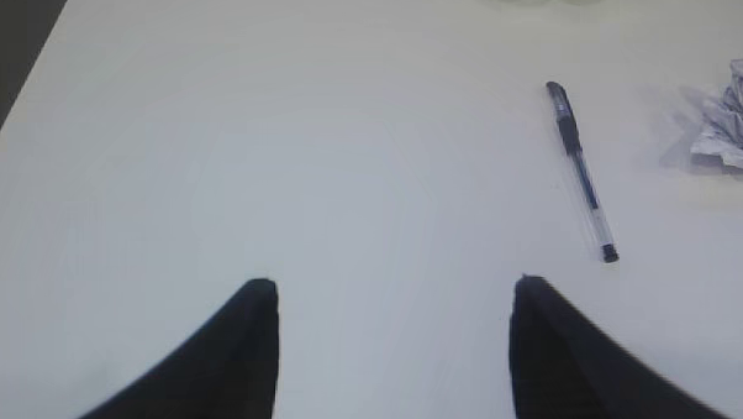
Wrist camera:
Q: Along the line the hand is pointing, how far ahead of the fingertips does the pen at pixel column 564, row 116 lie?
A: Roughly 12.8 inches.
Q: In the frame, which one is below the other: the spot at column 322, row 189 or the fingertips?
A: The fingertips.
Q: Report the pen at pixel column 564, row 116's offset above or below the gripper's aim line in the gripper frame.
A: 2.2 inches down.
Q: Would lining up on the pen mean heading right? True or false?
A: True.
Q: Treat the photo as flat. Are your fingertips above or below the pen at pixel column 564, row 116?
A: Below.
